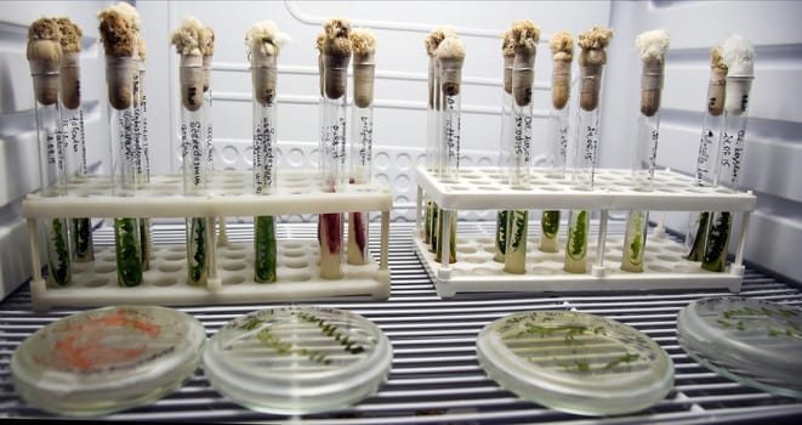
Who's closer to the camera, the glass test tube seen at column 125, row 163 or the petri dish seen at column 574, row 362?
petri dish
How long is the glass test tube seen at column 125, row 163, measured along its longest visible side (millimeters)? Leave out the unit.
139
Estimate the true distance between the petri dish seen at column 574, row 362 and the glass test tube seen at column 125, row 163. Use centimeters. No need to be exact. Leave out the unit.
30
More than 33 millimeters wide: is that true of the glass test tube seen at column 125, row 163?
No.
